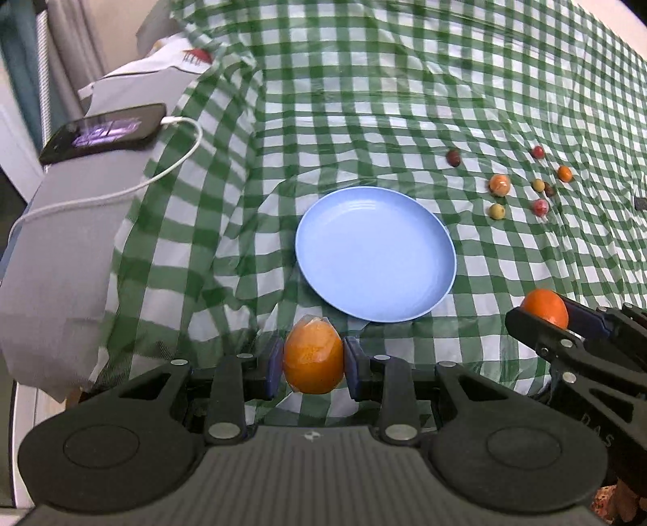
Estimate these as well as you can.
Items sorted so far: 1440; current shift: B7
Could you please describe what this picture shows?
A robot gripper is seen from its wrist camera above a checkered cloth, with a plate, several small round fruit-like items and a phone on a cable in view.
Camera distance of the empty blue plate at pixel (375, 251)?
37.3cm.
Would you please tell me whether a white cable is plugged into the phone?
Yes, a white cable is plugged into the phone.
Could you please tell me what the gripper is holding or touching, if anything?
The gripper appears to be holding a rounded orange object between its jaws.
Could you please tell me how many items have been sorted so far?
So far, 1440 items have been sorted.
